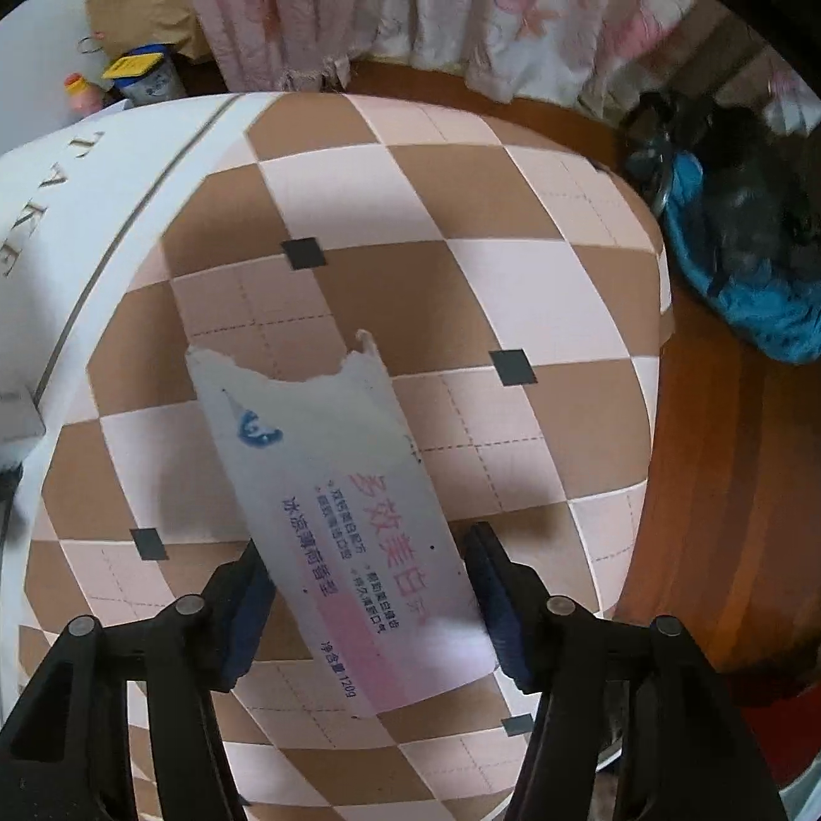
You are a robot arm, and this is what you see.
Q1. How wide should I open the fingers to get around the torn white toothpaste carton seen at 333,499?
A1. 1.9 inches.

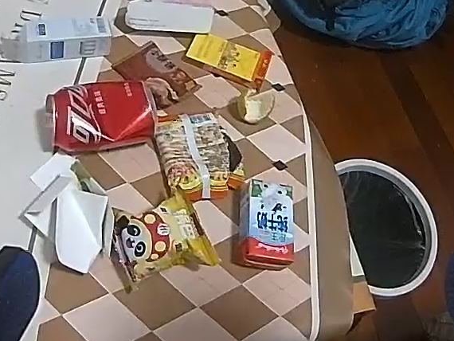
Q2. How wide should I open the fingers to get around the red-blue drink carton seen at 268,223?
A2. 2.2 inches.

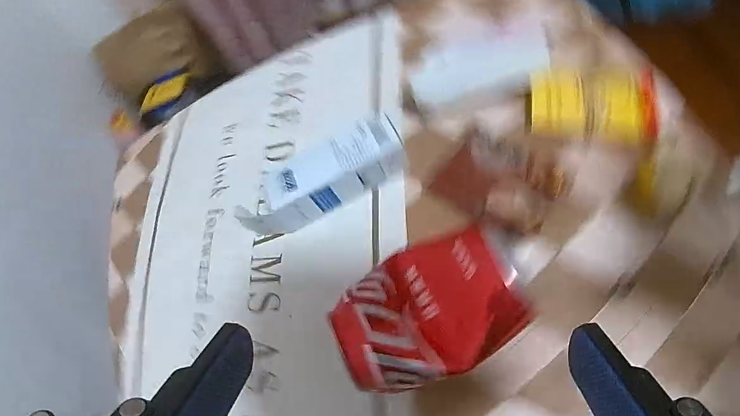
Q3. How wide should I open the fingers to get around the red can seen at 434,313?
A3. 3.6 inches.

